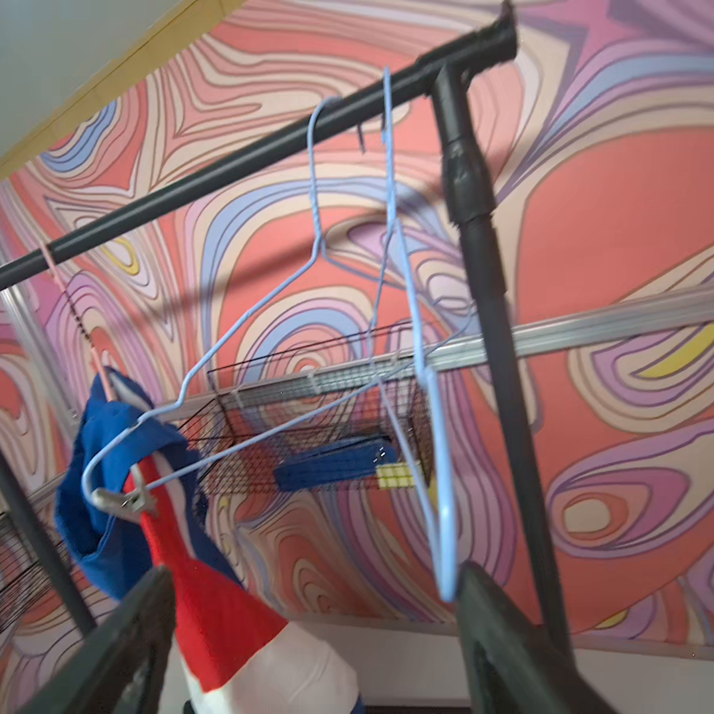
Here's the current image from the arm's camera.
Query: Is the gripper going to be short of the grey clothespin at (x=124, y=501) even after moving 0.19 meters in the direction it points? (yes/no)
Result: No
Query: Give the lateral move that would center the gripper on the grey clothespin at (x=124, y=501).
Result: Should be 0.12 meters left.
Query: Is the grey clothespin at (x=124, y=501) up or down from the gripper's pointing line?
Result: Move down.
